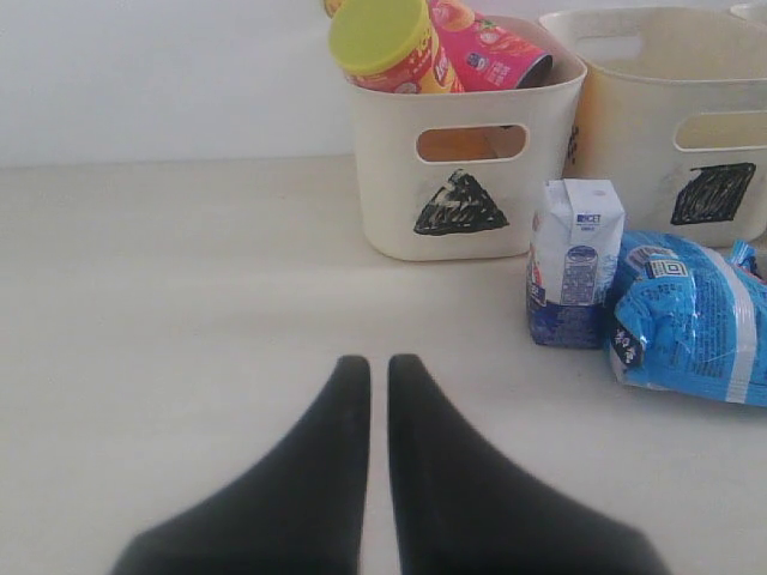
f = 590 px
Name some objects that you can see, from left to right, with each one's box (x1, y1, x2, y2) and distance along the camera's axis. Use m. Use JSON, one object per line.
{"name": "beige plastic bin", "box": [349, 17, 586, 261], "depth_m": 0.452}
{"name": "pink cylindrical can", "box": [428, 0, 552, 91], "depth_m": 0.481}
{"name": "beige plastic bin", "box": [540, 7, 767, 247], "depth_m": 0.402}
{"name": "blue plastic snack bag", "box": [609, 232, 767, 406], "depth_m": 0.314}

